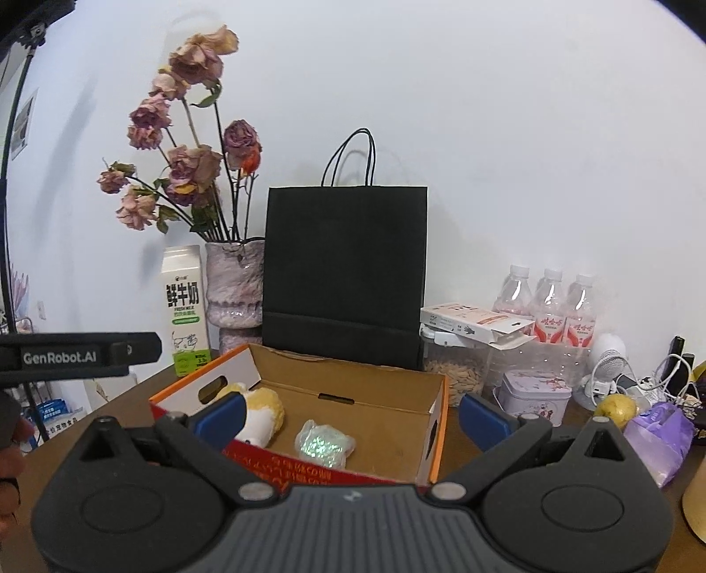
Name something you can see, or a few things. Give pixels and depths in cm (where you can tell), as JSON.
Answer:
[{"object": "flat white carton", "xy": [472, 322], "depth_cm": 42.3}, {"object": "yellow-green fruit", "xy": [616, 408], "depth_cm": 34.8}, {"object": "small white fan", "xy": [609, 366], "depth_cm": 42.9}, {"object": "small printed tin", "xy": [534, 395], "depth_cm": 41.0}, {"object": "small crinkled clear packet", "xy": [324, 445]}, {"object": "purple plastic bag", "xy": [660, 430]}]

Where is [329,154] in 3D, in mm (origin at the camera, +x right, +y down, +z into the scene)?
(-44, -292, 535)

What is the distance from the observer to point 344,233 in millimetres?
456

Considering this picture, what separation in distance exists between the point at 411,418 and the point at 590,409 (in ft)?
1.082

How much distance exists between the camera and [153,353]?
16.2 centimetres

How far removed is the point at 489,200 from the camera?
486 millimetres

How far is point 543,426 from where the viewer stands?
3.06 inches

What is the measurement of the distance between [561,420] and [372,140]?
0.538m

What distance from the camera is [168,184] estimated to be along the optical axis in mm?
487

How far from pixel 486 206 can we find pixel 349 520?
0.540 m

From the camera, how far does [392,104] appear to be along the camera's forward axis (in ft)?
1.579

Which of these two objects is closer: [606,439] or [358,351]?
[606,439]

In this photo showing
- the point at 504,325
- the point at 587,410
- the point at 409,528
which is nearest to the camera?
the point at 409,528

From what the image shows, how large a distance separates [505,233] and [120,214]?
0.629 meters

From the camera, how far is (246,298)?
521 millimetres

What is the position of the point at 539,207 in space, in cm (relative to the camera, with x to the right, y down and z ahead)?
(30.9, -18.4, 46.4)

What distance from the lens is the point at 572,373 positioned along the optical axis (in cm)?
47.0

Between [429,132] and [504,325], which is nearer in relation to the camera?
[504,325]
